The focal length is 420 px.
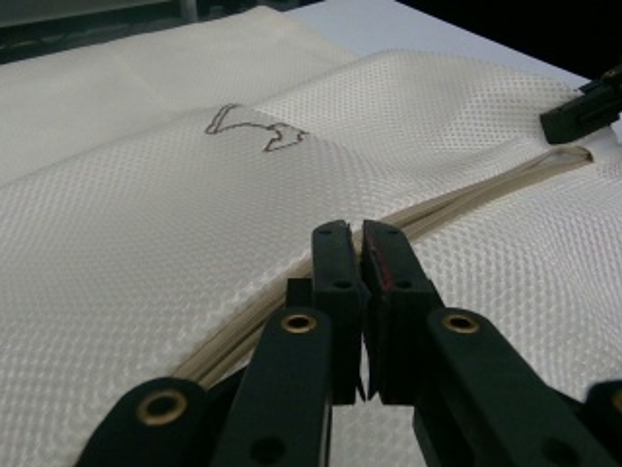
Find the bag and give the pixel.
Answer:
(96, 242)

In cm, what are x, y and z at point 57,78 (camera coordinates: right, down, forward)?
(-20.9, -12.7, 34.6)

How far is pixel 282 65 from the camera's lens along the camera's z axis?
1.319 ft

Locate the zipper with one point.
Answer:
(484, 195)

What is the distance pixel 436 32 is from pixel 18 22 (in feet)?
4.236

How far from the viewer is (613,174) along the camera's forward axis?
0.242 meters

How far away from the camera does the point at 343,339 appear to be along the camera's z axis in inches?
3.07

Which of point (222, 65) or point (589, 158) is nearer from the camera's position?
point (589, 158)

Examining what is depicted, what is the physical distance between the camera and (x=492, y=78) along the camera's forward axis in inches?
10.73

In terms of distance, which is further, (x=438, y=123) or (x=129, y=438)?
(x=438, y=123)

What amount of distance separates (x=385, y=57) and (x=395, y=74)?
0.057 feet

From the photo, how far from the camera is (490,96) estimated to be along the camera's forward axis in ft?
0.884

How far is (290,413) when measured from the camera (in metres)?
0.053

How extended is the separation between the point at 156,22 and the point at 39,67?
4.330 feet

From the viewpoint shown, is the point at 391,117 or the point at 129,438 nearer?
the point at 129,438

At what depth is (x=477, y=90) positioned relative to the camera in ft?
0.901

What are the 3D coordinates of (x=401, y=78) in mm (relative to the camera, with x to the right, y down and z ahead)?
(67, -115, 312)

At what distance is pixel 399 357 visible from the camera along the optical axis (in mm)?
77

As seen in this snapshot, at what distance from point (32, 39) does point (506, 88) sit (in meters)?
1.698
